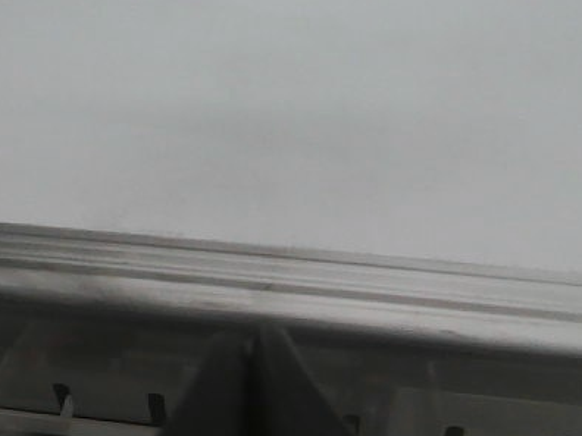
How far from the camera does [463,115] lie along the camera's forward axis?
184mm

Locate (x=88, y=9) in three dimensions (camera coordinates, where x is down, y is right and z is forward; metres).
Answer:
(-0.057, -0.055, 0.192)

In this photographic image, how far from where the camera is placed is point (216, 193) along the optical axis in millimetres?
187

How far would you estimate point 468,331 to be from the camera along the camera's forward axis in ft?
0.57

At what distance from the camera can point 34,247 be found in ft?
0.62

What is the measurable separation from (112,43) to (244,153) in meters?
0.05

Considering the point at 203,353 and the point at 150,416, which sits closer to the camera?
the point at 203,353

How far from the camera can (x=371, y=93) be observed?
186 millimetres

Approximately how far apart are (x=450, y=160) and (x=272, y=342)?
0.09m

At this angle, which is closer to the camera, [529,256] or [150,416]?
[529,256]

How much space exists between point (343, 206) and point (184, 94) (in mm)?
51

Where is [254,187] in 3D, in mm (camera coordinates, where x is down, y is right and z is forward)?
(-8, -9, 187)

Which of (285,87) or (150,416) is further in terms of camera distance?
(150,416)

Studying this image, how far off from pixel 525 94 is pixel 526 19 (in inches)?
0.75

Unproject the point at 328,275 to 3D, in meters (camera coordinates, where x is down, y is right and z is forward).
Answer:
(0.014, 0.009, 0.183)

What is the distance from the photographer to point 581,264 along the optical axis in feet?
0.59

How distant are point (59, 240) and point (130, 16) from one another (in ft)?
0.21

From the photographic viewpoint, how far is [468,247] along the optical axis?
18.2 centimetres

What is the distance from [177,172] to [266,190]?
24mm

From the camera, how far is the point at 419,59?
18.5cm

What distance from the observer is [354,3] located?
0.613 feet
